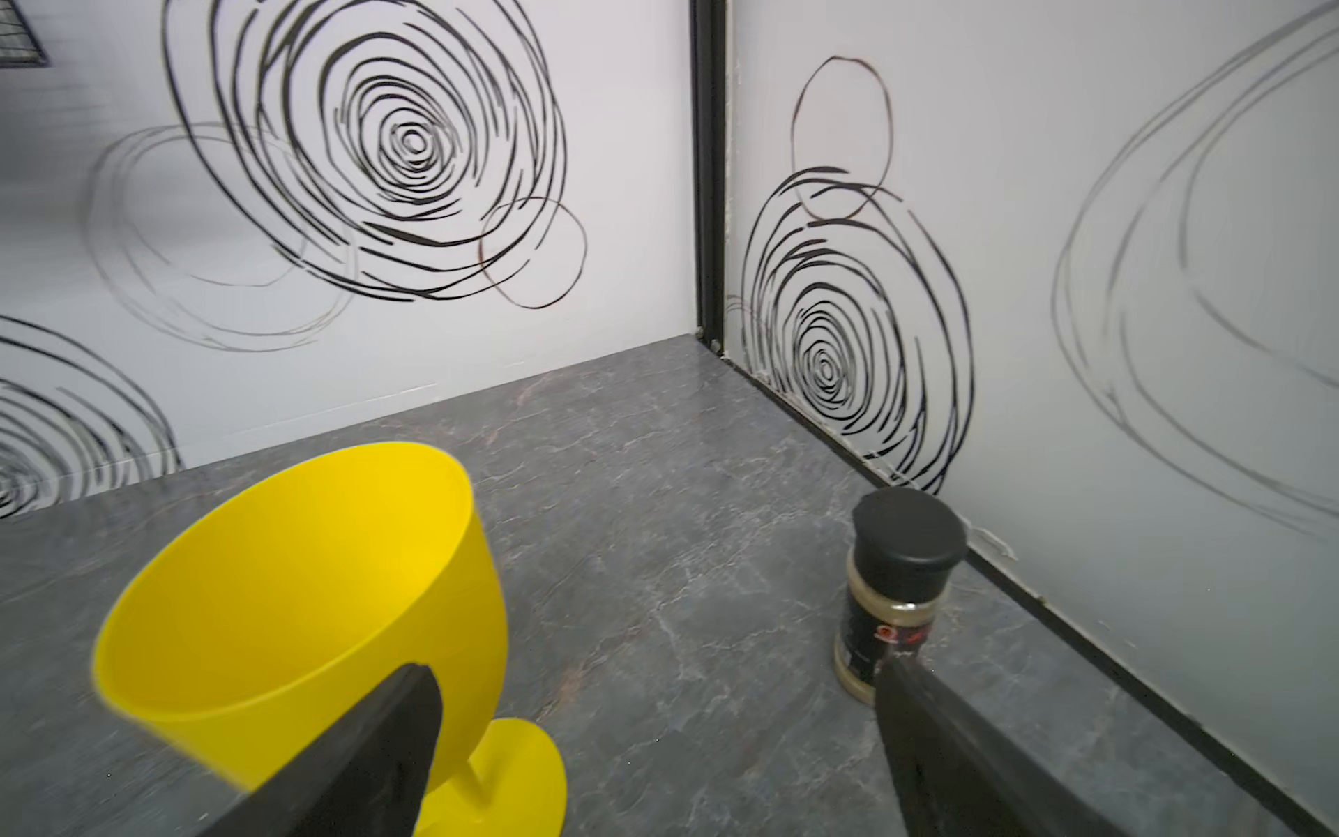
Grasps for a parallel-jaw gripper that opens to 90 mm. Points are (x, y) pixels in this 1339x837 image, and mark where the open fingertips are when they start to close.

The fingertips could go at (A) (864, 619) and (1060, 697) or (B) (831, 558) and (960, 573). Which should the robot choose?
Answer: B

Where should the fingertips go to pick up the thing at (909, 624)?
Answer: [[822, 544], [980, 604]]

